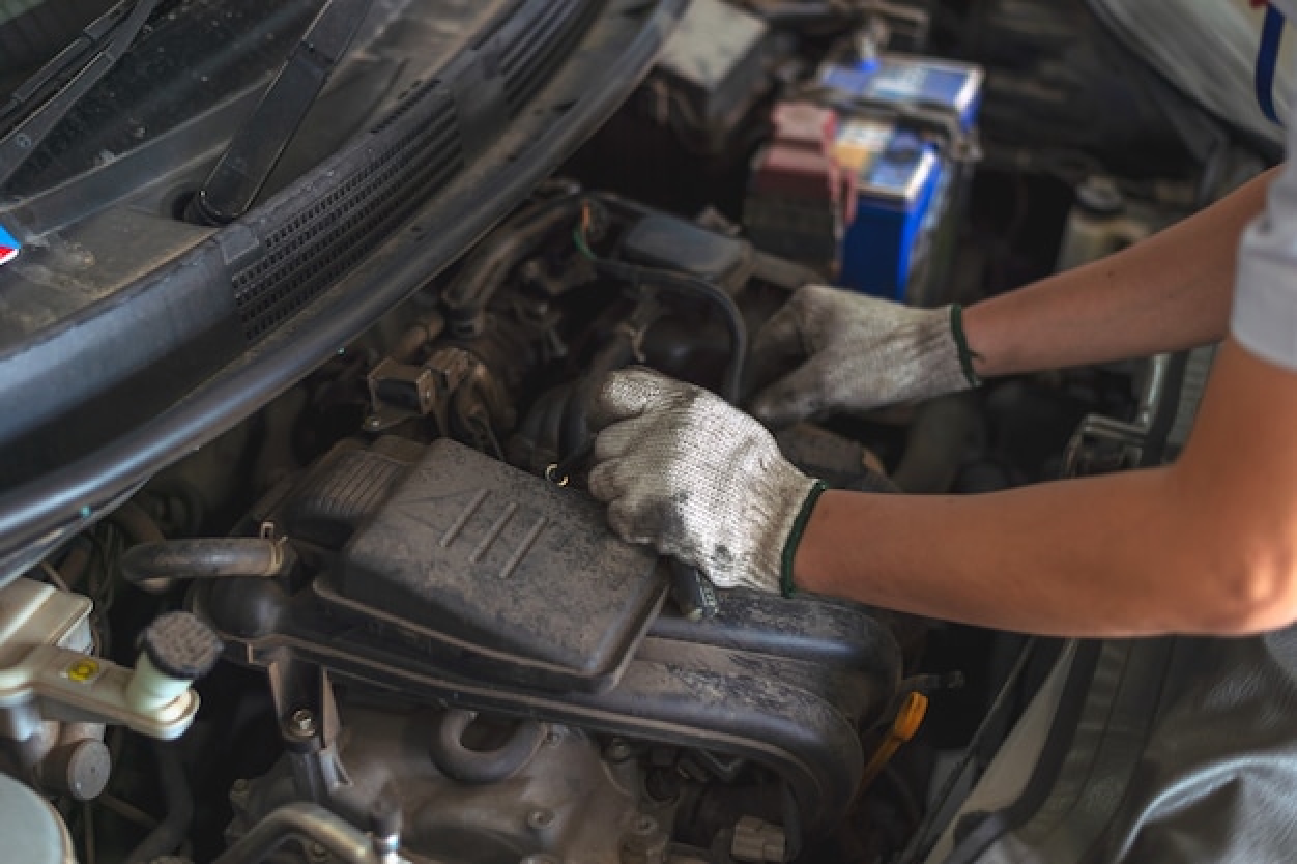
Guess how far the work glove located at (697, 481) is from the lens.
a) 6.6 ft
b) 14.9 ft
c) 4.4 ft
d) 9.9 ft
c
How much distance separates the camera from the engine cover located at (500, 572)?
a) 4.3 ft
b) 7.0 ft
a
Need depth of the black rubber hose located at (206, 558) from the camera.
a) 4.2 ft
b) 2.9 ft
c) 2.1 ft
d) 1.5 ft
a
Give an estimate of the overall length of the car battery located at (898, 160).
a) 1.5 ft
b) 0.7 ft
b
What's the distance to the car battery located at (898, 160) from the camera position?
a) 6.2 ft
b) 4.4 ft
a
